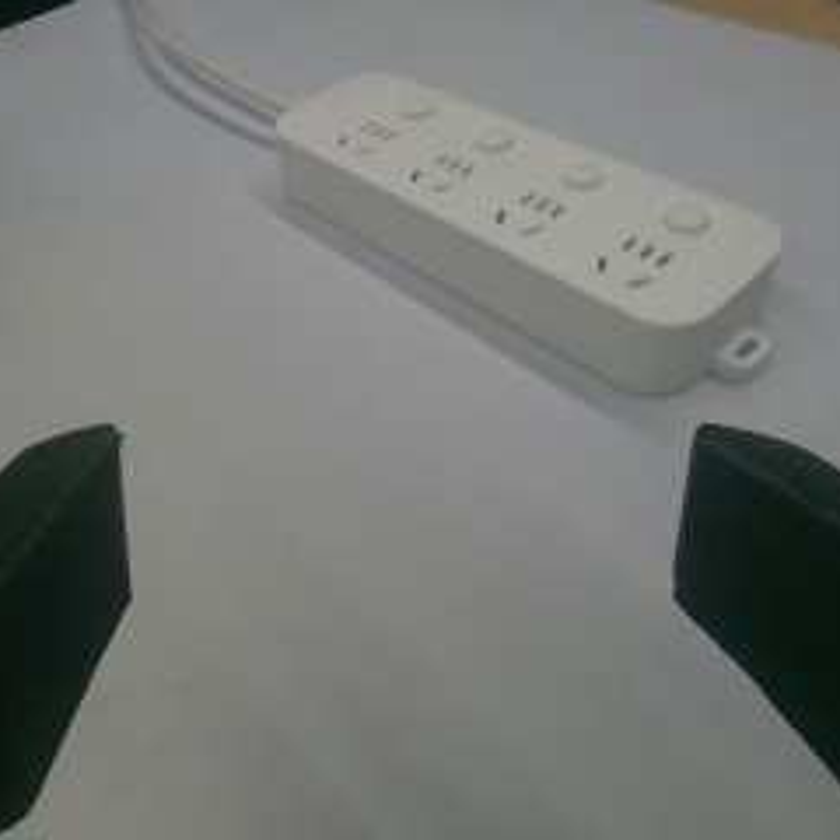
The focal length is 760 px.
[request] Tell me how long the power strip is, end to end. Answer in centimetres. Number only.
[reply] 19.4
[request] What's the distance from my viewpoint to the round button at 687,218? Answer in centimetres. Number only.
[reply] 24.4
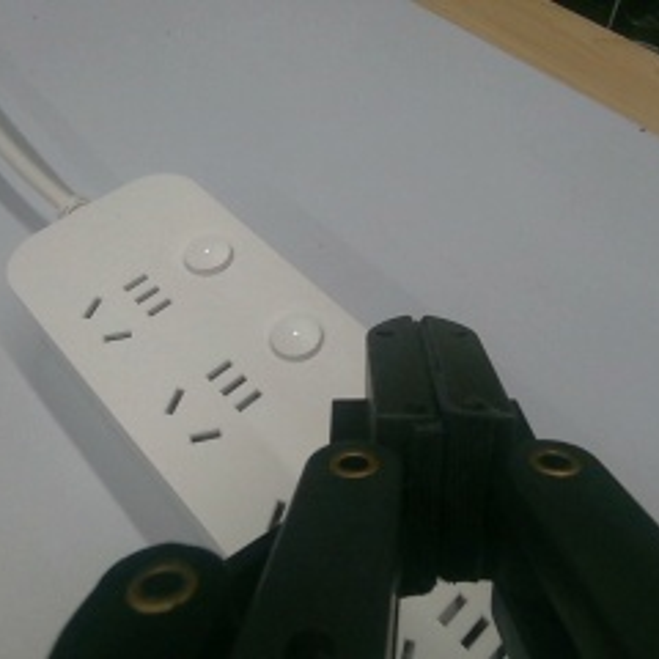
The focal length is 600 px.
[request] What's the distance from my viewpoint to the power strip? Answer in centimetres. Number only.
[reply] 16.2
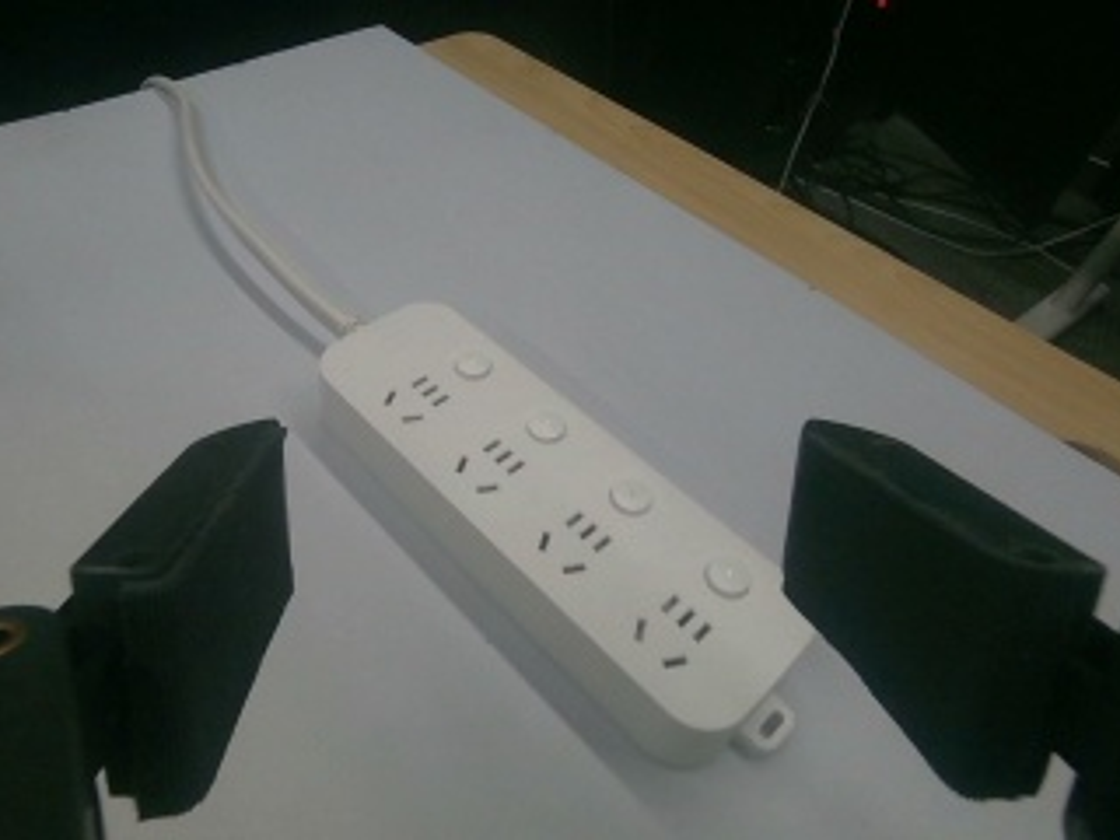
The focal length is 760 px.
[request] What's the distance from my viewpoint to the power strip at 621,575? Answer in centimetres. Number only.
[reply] 24.3
